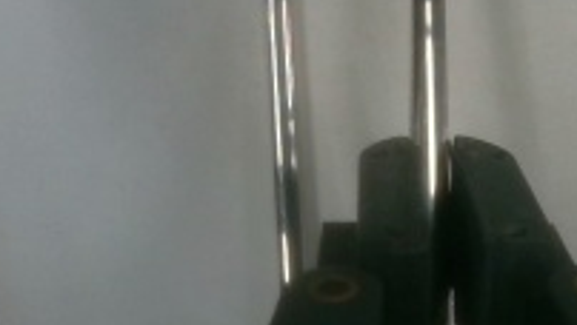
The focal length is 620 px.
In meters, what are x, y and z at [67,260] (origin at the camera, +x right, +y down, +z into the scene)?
(-0.054, 0.024, 0.163)

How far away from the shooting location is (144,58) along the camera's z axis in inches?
6.30

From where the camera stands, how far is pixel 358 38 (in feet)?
0.501

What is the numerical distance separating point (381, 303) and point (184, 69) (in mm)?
105

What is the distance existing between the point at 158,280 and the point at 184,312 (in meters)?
0.010

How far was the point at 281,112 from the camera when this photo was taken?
15.5 centimetres

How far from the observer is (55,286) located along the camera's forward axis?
0.164 meters

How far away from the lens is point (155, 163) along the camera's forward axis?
16.0 centimetres

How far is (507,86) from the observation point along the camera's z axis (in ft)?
0.484

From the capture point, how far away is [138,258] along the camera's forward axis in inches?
6.33

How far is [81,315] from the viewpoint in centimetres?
16.3

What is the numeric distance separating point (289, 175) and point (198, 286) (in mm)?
36

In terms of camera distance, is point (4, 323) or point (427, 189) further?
point (4, 323)

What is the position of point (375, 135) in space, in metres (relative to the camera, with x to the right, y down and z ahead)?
(0.022, -0.007, 0.152)

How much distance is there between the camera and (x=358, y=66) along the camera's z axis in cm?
15.3

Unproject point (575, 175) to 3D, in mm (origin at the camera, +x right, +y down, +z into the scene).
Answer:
(71, 3, 145)

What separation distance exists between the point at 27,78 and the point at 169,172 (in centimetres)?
4.3

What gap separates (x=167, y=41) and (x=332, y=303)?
0.353 feet

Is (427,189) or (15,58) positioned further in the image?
(15,58)

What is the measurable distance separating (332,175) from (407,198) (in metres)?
0.069

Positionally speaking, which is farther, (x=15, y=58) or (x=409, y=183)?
(x=15, y=58)
